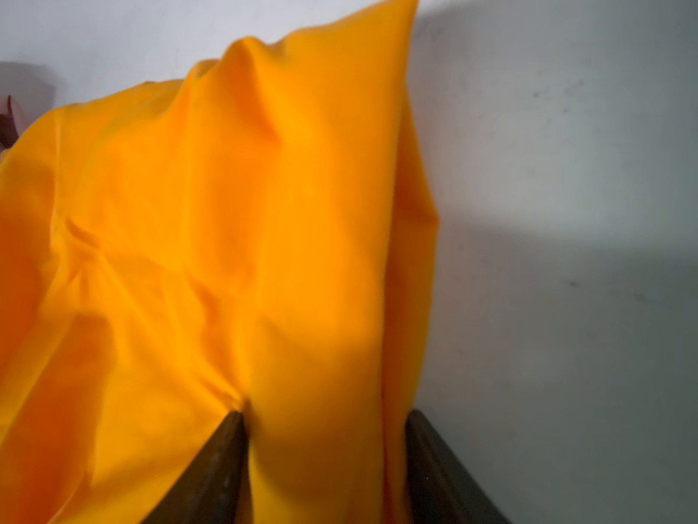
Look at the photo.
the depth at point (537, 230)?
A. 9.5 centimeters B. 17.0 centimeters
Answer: A
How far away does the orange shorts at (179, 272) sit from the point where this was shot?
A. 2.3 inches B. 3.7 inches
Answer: B
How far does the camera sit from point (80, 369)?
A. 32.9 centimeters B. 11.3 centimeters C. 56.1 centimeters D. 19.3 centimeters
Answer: B
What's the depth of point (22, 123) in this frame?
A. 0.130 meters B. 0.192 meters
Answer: B
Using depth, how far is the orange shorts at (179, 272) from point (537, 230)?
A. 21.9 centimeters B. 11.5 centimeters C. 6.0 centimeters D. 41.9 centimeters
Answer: B
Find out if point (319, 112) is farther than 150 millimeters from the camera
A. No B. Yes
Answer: A
